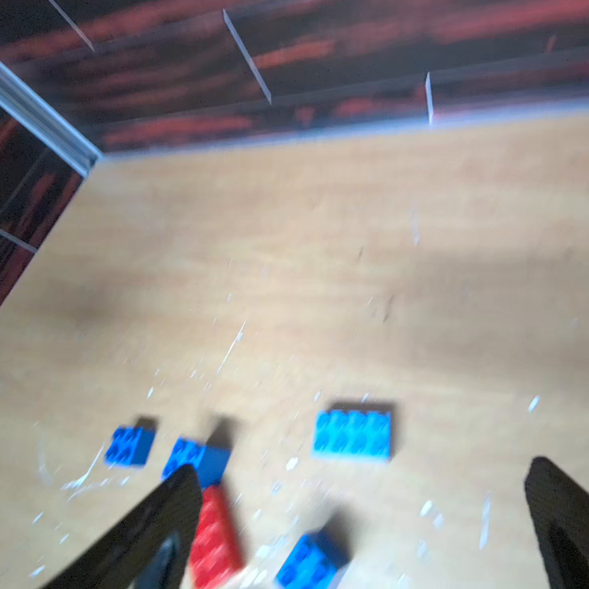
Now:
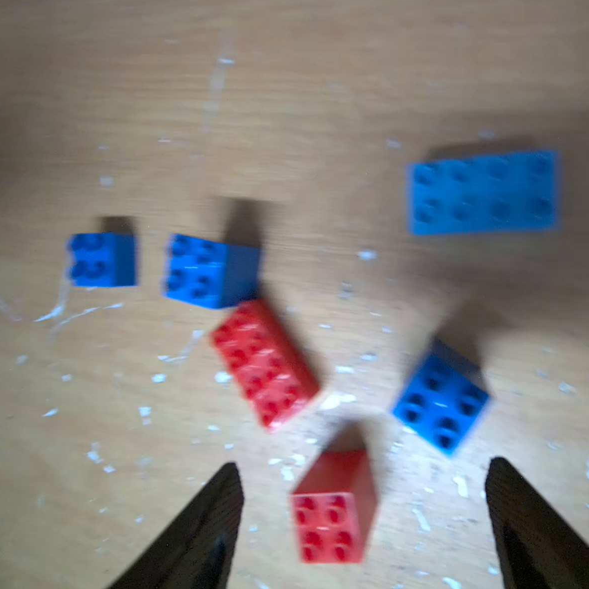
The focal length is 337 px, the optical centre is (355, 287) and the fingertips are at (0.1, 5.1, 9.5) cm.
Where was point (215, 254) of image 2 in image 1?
[199, 452]
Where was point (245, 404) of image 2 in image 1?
[187, 570]
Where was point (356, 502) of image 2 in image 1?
out of view
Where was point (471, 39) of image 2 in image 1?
[361, 346]
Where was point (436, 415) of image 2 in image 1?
[300, 583]
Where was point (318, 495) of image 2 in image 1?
out of view
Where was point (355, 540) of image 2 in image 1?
out of view
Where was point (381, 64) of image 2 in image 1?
[317, 351]
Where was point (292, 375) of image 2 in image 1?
[226, 548]
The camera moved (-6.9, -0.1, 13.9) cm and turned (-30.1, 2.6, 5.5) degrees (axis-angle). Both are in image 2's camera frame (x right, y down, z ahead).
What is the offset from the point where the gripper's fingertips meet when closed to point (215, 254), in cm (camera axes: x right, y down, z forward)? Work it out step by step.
Match in image 1: (199, 452)
Lens distortion: small, but non-square pixels can throw off triangulation
Depth ~ 16.7 cm
Right of the camera = (x - centre x) * depth / focal length = (215 - 355) * 16.7 / 337 = -6.9 cm
Down from the camera = (y - centre y) * depth / focal length = (254 - 287) * 16.7 / 337 = -1.6 cm
From the fingertips = (right, down, depth) - fingertips = (-6.9, -1.6, 16.7) - (0.1, 5.1, 9.5) = (-7.0, -6.7, 7.2) cm
Would closing now pinch that exact spot? no
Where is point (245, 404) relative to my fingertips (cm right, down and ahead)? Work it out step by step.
Match in image 1: (187, 570)
Lens distortion: small, but non-square pixels can throw off triangulation
Depth ~ 20.8 cm
Right of the camera ~ -6.8 cm
Down from the camera ~ 6.8 cm
From the fingertips = (right, down, depth) - fingertips = (-6.8, 6.8, 20.8) - (0.1, 5.1, 9.5) = (-6.9, 1.7, 11.3) cm
Would closing now pinch that exact spot? no
